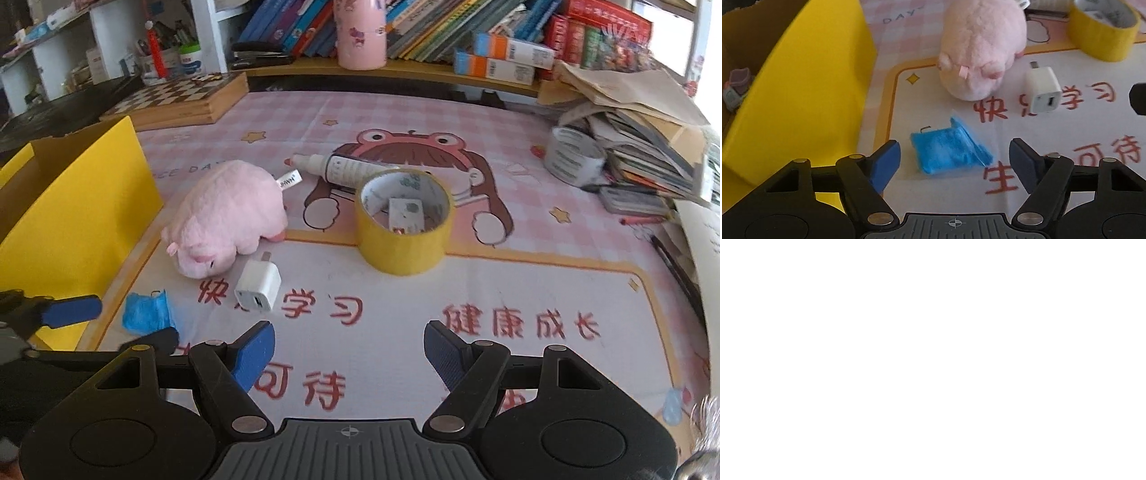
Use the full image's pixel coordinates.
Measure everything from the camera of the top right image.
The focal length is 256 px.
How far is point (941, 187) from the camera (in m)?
0.174
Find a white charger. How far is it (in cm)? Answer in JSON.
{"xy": [1043, 89], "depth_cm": 19.2}
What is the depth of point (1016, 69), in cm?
24.6
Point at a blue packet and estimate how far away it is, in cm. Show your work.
Position in the image: (950, 149)
Endpoints: (916, 157), (975, 140)
Span in pixels = √((975 - 916)² + (157 - 140)²) = 61 px
Actual span ≈ 4.3 cm
Depth = focal length × actual span / span in pixels = 256 × 4.3 / 61 = 18.0 cm
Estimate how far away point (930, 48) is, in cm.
28.5
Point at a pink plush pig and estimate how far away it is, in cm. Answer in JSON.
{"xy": [983, 43], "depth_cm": 18.7}
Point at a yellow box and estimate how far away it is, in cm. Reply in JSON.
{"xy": [795, 86], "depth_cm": 13.0}
